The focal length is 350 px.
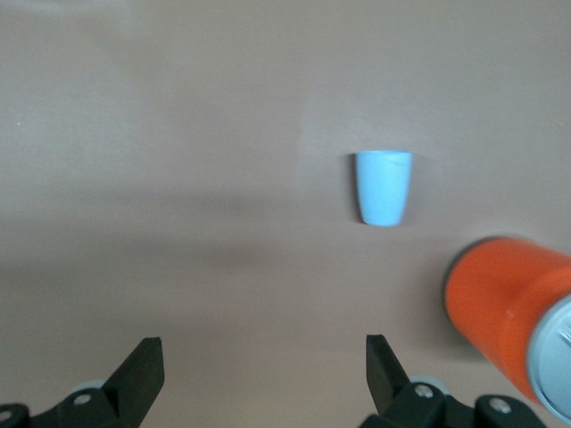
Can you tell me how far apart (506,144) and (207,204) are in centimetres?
47.4

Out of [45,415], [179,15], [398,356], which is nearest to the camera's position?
[45,415]

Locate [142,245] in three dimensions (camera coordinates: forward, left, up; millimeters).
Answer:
(578, 244, -51)

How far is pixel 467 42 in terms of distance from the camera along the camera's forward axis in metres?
0.504

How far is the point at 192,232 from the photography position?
0.570 meters

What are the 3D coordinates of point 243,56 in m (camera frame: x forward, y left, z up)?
(0.526, 0.068, 0.243)

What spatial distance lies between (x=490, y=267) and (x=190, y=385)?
1.717ft

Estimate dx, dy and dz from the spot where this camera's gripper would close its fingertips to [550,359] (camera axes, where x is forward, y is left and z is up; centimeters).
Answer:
(19.4, -28.6, -9.1)

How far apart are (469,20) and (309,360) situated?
23.16 inches

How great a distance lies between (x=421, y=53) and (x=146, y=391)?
550mm

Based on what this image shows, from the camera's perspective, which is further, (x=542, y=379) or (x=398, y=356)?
(x=398, y=356)

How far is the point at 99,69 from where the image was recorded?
54.1 cm

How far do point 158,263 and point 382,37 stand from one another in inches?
19.81

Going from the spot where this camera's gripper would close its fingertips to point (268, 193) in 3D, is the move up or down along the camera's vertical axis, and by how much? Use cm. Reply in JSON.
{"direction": "up", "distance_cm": 9.5}

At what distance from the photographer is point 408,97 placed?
52.0 centimetres

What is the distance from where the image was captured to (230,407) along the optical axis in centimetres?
61.0

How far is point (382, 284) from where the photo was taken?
56.3cm

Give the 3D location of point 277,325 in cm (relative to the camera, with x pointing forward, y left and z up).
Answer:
(58.3, 1.7, -18.7)

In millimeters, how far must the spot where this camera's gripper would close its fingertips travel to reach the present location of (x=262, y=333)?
447

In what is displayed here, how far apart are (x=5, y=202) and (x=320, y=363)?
602mm

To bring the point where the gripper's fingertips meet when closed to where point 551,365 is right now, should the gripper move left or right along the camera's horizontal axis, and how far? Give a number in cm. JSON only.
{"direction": "right", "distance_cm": 28.7}

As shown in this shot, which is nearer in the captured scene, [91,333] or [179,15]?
[179,15]

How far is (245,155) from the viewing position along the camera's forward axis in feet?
1.794

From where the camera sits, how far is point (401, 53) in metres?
0.512

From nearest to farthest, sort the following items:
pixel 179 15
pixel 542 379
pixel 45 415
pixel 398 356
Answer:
pixel 45 415 → pixel 542 379 → pixel 179 15 → pixel 398 356

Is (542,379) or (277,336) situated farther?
(277,336)

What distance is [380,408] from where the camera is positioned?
5.11 inches
